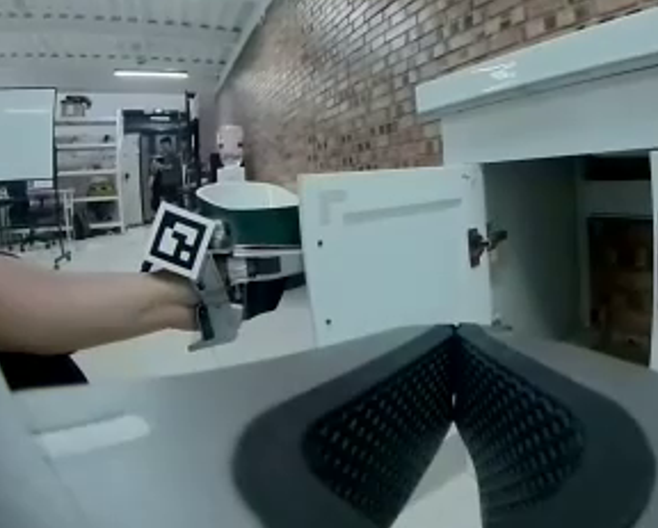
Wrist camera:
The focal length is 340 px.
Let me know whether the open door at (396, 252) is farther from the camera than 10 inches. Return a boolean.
True
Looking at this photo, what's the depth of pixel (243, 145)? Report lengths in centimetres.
Somewhere near 449.1 centimetres.
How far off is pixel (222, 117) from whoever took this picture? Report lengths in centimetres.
It's 508.1 centimetres away.
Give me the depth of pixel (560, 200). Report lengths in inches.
Somewhere near 26.3 inches.
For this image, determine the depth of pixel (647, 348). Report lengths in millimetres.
Around 650 millimetres.
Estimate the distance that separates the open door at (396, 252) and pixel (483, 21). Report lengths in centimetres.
Estimated: 97.8 centimetres.
